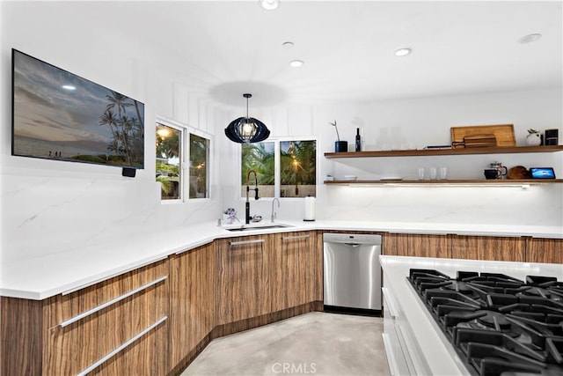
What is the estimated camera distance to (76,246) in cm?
191

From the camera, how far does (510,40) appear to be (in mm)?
2268

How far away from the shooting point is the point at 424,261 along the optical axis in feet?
5.26

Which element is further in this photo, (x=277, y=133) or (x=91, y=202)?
(x=277, y=133)

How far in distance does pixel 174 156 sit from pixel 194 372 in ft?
6.80

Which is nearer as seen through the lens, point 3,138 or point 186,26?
point 3,138

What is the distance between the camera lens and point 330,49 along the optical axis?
242 centimetres

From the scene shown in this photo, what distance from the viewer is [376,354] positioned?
2.40 metres

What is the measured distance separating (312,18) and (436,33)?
3.14 ft

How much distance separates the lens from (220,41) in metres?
2.27

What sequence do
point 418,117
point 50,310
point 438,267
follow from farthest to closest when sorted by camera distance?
1. point 418,117
2. point 438,267
3. point 50,310

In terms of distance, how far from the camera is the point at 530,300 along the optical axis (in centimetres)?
92

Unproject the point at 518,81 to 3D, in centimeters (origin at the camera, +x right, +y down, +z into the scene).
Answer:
(252, -113, 314)

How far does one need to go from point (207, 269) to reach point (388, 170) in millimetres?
2539

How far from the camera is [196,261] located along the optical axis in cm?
231

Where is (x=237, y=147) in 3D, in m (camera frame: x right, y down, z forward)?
(-0.62, -0.57, 4.15)

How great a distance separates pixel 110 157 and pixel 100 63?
0.68 m

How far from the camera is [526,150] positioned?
3.22m

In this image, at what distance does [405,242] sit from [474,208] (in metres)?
1.17

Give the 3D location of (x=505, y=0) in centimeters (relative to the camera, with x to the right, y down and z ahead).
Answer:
(136, -114, 180)

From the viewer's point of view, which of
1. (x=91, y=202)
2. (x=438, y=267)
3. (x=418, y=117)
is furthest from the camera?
(x=418, y=117)

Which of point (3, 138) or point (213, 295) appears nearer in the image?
point (3, 138)

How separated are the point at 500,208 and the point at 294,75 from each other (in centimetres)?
283
